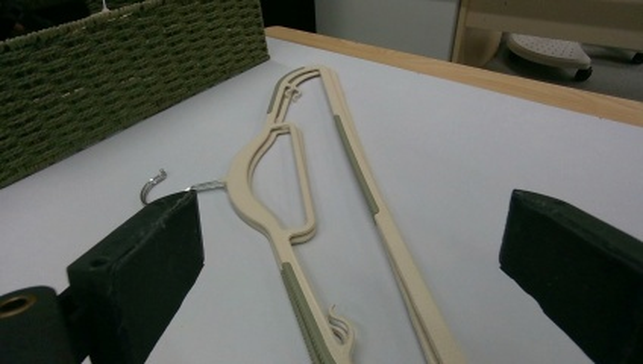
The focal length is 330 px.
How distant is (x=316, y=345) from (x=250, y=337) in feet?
0.133

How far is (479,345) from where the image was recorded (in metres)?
0.181

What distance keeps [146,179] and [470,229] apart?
0.963 feet

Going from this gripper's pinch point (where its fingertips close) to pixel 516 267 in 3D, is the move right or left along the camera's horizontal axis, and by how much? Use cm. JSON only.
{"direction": "right", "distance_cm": 4.2}

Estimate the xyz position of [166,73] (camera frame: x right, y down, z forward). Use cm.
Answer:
(-19.2, -13.4, 40.7)

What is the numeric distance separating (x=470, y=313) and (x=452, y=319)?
0.039ft

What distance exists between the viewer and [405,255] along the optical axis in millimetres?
225

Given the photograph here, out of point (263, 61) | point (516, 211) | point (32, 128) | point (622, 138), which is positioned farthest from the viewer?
point (263, 61)

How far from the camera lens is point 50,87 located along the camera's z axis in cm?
33.1

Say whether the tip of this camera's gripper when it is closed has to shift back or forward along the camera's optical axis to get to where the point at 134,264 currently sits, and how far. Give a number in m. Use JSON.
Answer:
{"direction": "back", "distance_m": 0.050}

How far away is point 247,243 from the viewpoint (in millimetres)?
250

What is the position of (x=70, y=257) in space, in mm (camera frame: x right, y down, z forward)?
(-197, 59, 258)

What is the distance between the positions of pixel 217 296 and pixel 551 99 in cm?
42.0

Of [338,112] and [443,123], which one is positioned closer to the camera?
[443,123]

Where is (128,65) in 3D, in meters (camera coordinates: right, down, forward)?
(-0.219, -0.132, 0.373)

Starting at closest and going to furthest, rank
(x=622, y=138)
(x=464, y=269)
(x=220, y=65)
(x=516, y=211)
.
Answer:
(x=516, y=211)
(x=464, y=269)
(x=622, y=138)
(x=220, y=65)

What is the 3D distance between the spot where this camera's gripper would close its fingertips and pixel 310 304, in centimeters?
11.8

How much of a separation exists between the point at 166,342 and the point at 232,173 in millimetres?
152

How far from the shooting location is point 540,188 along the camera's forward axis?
260 mm

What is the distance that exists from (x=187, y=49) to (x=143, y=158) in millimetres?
157

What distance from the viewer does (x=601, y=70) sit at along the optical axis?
5.161ft

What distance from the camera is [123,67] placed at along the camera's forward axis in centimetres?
37.1

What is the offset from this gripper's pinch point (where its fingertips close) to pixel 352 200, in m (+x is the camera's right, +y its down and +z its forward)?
(0.017, 0.009, 0.160)

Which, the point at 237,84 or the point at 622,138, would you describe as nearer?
the point at 622,138

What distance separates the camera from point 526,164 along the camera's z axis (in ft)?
0.924

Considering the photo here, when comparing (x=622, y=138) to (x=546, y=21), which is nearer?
(x=622, y=138)

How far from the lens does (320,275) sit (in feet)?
0.735
